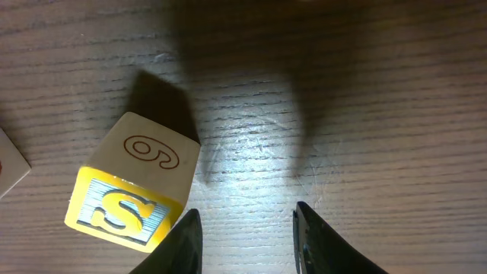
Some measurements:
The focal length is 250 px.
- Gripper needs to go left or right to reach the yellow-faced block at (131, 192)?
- From the hand's current position, the yellow-faced block at (131, 192) is to the left.
